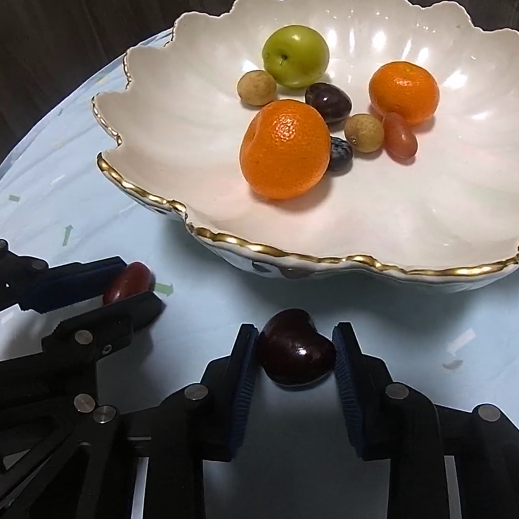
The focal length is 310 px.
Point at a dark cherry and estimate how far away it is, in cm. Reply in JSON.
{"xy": [294, 356], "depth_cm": 10.5}
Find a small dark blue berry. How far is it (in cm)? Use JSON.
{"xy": [339, 147], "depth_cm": 15.7}
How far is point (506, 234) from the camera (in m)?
0.10
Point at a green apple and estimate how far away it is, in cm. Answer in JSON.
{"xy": [294, 54], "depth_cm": 17.9}
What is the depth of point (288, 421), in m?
0.11
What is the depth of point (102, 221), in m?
0.17
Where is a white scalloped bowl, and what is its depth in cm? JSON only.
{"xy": [491, 184], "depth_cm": 14.7}
